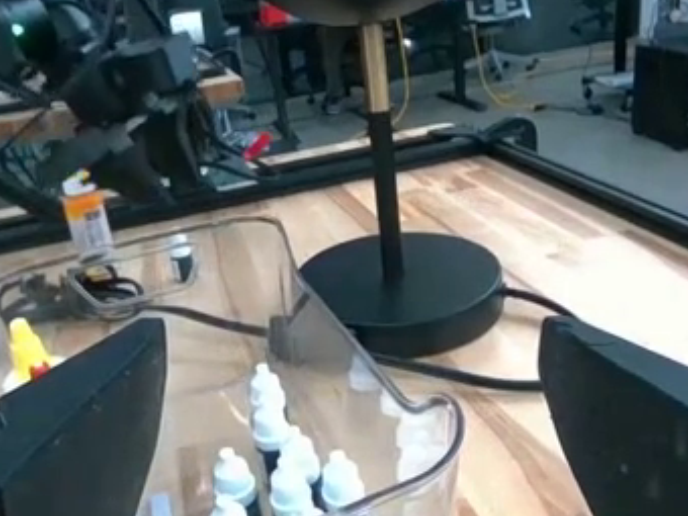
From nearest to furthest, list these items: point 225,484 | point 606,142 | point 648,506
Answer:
point 648,506 < point 225,484 < point 606,142

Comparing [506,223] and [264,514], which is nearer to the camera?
[264,514]

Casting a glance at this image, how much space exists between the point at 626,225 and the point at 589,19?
4136 mm

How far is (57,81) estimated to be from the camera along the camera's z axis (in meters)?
0.48

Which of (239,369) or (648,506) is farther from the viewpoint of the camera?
(239,369)

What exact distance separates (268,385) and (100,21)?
0.34m

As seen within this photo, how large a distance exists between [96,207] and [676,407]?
1.897 feet

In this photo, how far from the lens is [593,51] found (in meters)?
4.44

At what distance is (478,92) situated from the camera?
4345mm

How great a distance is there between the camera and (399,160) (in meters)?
0.79

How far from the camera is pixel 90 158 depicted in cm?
46.3

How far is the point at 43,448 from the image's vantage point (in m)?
0.06

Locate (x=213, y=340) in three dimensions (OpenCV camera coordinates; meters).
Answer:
(-0.094, 0.059, 0.470)

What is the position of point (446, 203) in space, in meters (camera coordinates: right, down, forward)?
(0.103, -0.056, 0.675)

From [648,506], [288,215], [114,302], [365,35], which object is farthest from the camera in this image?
[288,215]

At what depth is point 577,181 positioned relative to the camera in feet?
2.17

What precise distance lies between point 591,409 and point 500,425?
273mm

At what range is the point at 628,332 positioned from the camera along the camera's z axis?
1.400 feet

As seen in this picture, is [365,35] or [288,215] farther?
[288,215]

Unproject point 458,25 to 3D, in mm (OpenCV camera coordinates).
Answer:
(666, -1367, 3880)

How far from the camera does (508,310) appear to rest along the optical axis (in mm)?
472

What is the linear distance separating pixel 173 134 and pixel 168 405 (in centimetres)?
24.2

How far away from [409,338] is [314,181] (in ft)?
1.27
